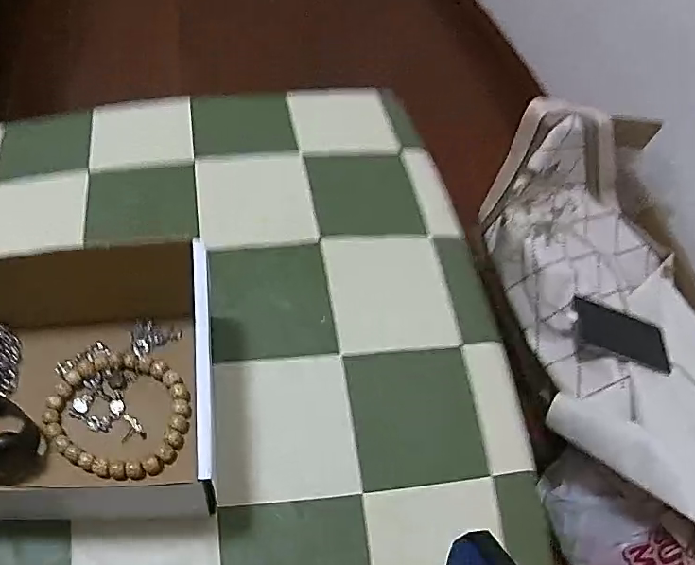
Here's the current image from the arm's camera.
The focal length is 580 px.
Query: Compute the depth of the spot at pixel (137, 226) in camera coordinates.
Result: About 13.7 in from the camera.
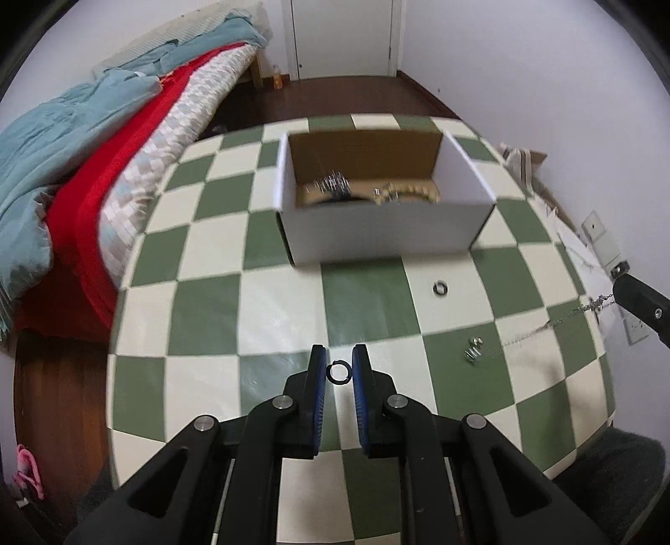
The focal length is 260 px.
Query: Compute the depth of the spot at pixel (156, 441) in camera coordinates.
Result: About 5.8 in from the camera.
